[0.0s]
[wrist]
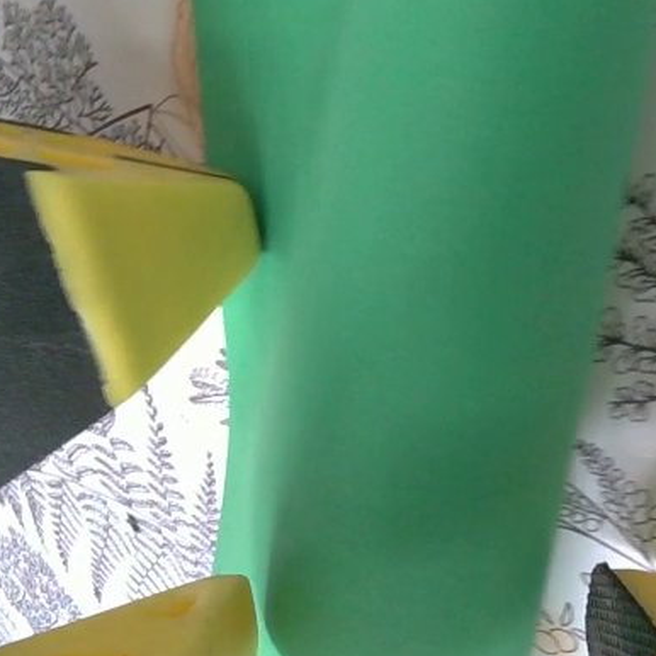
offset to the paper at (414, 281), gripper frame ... 0.2 centimetres to the left, 4.3 centimetres up, 1.1 centimetres forward
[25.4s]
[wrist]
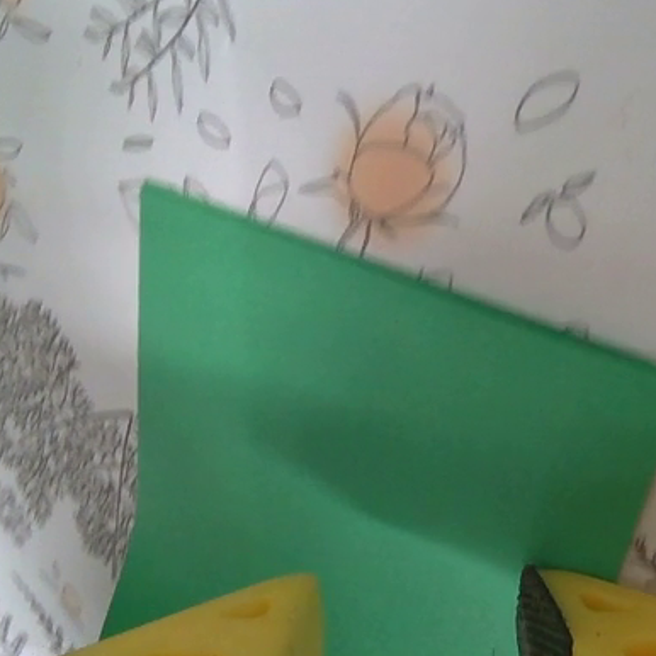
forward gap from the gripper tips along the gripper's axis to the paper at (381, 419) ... 1.7 centimetres
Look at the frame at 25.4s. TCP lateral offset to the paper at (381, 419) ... 0.7 centimetres to the left
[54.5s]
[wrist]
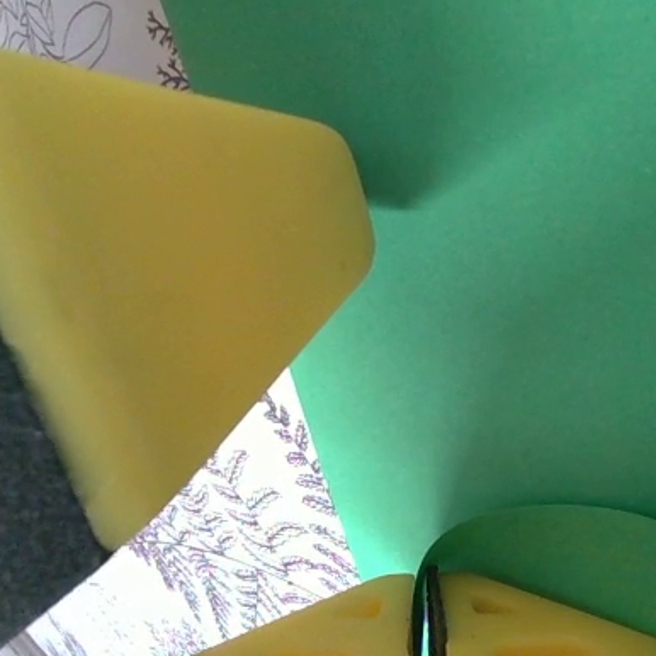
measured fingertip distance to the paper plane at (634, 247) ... 5.9 centimetres
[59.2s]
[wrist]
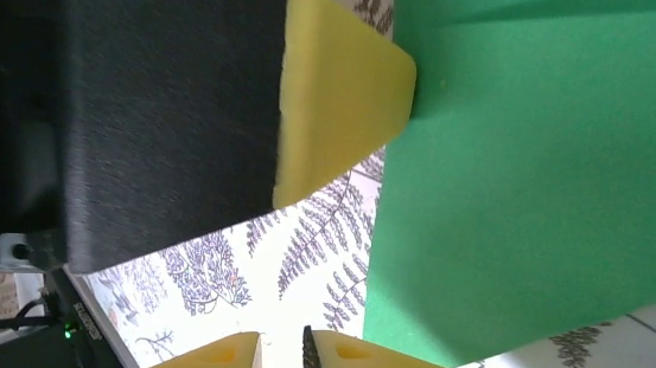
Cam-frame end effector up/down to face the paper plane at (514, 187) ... Up
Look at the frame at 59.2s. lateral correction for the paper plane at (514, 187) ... Right
